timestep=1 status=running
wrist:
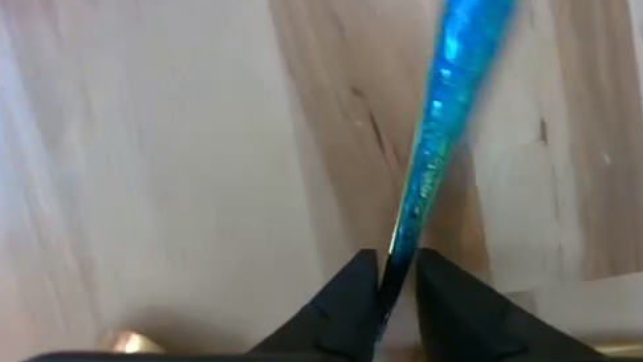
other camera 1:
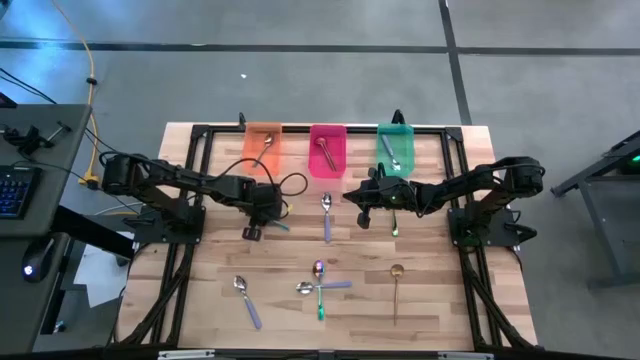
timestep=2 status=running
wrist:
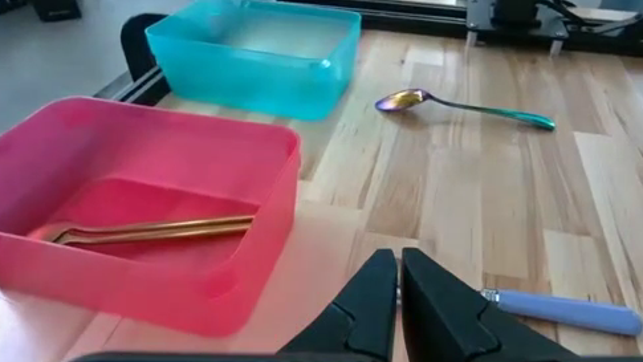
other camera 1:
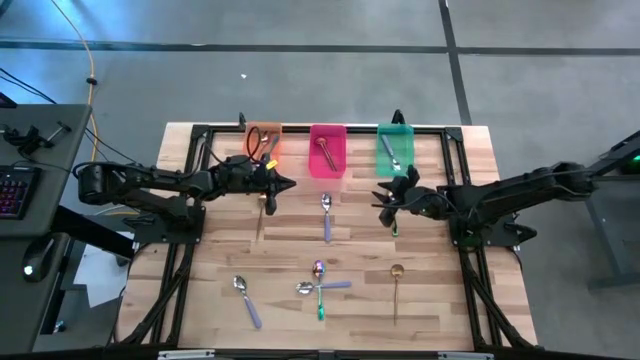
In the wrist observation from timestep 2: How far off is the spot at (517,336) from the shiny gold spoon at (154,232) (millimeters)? 281
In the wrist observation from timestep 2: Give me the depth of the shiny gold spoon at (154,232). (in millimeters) 302
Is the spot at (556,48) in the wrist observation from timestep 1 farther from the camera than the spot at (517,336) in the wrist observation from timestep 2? yes
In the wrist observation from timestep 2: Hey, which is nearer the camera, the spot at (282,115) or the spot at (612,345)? spot at (612,345)
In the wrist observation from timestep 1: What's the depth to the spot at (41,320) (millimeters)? 128
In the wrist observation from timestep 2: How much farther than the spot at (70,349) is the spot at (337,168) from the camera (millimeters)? 115
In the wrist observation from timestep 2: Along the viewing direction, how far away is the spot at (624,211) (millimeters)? 307
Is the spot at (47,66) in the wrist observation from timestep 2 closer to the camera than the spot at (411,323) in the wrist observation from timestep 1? no
